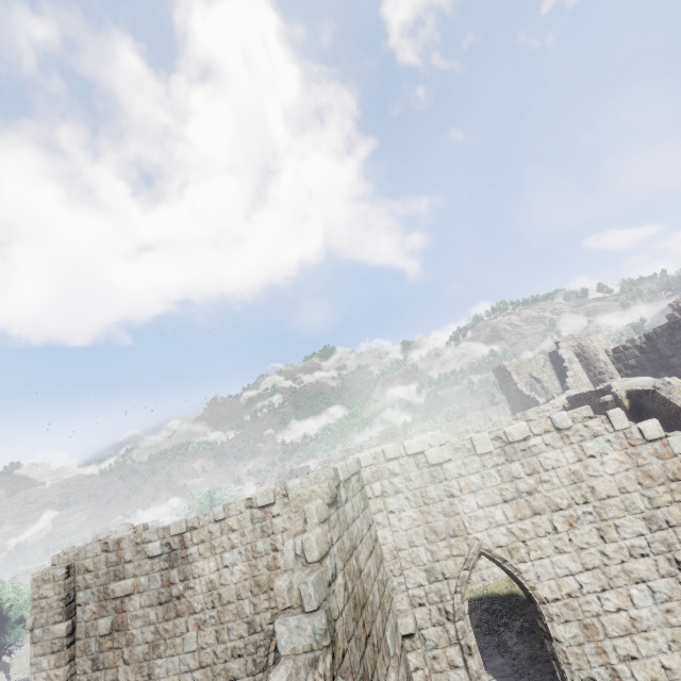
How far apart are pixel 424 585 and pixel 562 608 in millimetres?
2976

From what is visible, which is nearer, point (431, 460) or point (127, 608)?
point (431, 460)

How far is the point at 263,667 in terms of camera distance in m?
8.67

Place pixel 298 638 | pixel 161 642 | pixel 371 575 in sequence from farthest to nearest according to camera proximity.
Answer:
1. pixel 161 642
2. pixel 371 575
3. pixel 298 638

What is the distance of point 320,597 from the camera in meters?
4.74

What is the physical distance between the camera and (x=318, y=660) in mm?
4320

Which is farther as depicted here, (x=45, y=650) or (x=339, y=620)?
(x=45, y=650)

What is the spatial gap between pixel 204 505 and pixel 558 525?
73.5m

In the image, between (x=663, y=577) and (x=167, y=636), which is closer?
(x=663, y=577)

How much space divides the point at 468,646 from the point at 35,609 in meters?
12.4

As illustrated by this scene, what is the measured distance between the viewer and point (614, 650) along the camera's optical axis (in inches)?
282

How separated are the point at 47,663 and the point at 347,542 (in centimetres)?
1062

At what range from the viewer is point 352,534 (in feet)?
22.5

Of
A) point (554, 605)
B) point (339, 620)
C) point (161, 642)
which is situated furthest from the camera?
point (161, 642)

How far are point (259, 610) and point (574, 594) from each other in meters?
7.67

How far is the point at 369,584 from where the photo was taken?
22.3 feet

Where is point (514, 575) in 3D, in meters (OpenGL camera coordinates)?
(4.04, -5.44, -7.90)

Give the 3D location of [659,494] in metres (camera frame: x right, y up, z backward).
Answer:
(7.08, -3.42, -7.57)

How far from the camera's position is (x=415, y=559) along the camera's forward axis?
8422 millimetres

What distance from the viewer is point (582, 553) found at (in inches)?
302

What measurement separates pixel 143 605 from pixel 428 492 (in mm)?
8917

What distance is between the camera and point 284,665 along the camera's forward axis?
14.2ft

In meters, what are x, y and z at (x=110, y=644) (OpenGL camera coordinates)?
(-6.62, -8.73, -9.79)
